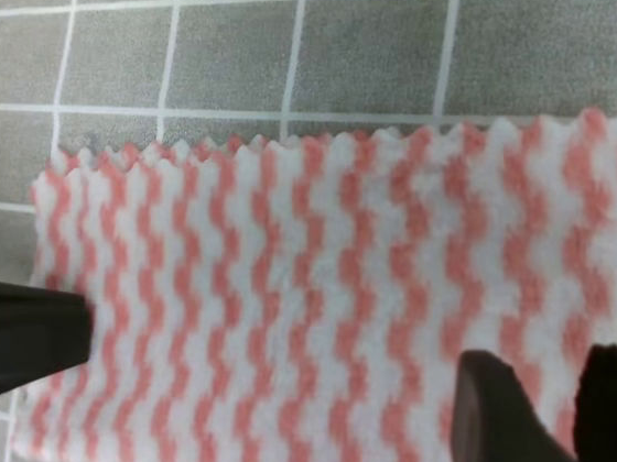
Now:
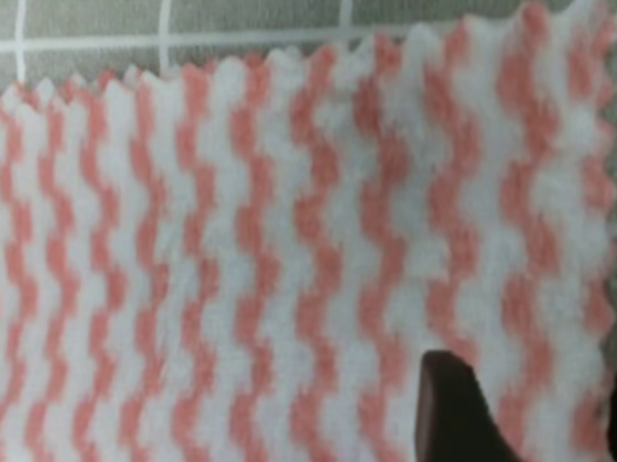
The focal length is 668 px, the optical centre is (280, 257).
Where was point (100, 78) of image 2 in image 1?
[229, 142]
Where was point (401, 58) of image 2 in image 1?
[485, 143]
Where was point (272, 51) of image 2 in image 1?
[378, 130]
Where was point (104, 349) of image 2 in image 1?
[221, 358]
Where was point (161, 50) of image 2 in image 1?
[282, 123]
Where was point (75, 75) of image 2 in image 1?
[207, 138]
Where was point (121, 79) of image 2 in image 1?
[248, 145]
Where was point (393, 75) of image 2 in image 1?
[478, 154]
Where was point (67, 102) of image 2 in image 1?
[202, 160]
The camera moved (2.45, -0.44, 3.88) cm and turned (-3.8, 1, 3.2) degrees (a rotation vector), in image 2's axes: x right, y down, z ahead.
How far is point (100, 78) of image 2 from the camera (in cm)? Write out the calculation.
In image 1: (229, 142)
Lens distortion: small
With the camera's turn undone = (229, 142) rotated by (3.8, -1, -3.2) degrees = (209, 99)
Disparity in x = 209 - 100 = 109 px
Pixels from centre = 209 - 280 = -71 px
Depth = (focal length * move right - pixels from centre * move ahead) / disparity = (668 * 2.45 - (-71) * 3.88) / 109 = (1636.6 - (-275.48)) / 109 = 1912.08 / 109 = 17.5 cm
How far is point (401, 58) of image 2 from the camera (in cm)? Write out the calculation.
In image 1: (485, 143)
Lens distortion: small
With the camera's turn undone = (485, 143) rotated by (3.8, -1, -3.2) degrees = (467, 86)
Disparity in x = 467 - 401 = 66 px
Pixels from centre = 467 - 280 = 187 px
Depth = (focal length * move right - pixels from centre * move ahead) / disparity = (668 * 2.45 - 187 * 3.88) / 66 = (1636.6 - 725.56) / 66 = 911.04 / 66 = 13.8 cm
